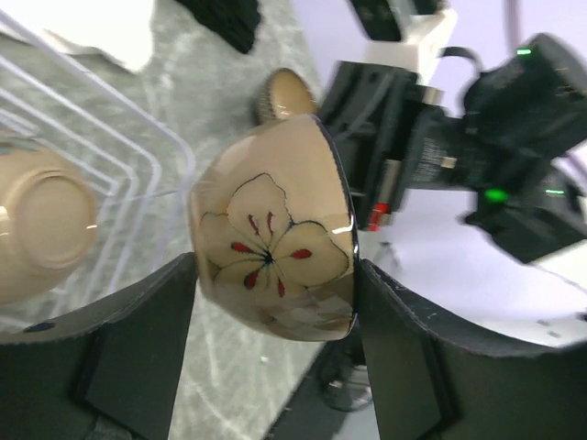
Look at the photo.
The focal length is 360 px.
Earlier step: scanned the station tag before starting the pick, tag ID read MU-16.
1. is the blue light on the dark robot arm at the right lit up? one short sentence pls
The lit spot on the dark arm is green, not blue.
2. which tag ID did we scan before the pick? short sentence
The scanned tag ID was MU-16.
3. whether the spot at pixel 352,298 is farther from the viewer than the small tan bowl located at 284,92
No.
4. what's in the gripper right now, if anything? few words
a tan bowl with a flower design
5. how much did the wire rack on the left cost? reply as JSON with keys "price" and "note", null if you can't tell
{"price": null, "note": "can't tell the price from a photo"}
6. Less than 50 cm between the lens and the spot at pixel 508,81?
Yes.
